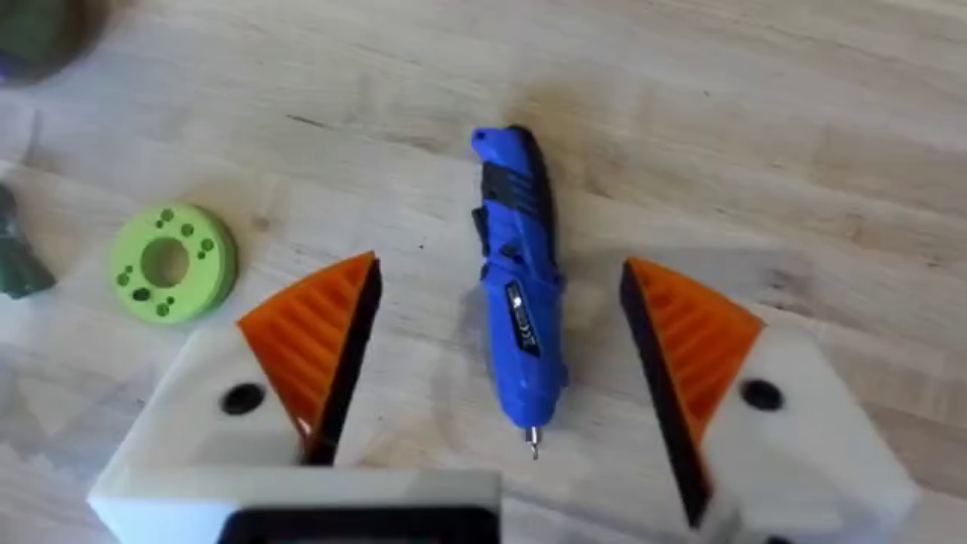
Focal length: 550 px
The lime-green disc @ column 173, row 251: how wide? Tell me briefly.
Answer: The width of the lime-green disc @ column 173, row 251 is 90 mm.
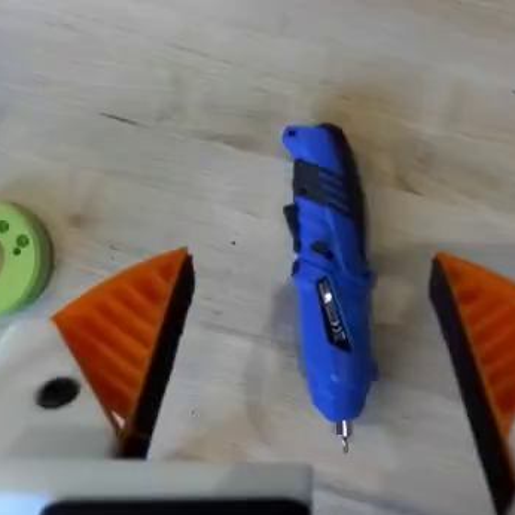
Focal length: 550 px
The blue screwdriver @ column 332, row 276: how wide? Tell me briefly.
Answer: The width of the blue screwdriver @ column 332, row 276 is 50 mm.
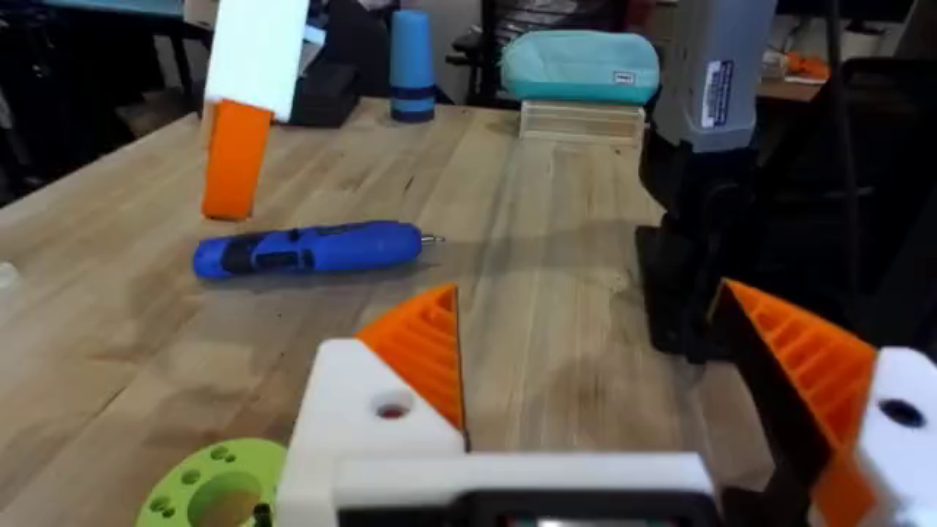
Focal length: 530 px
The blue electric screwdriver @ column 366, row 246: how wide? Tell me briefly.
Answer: The width of the blue electric screwdriver @ column 366, row 246 is 42 mm.
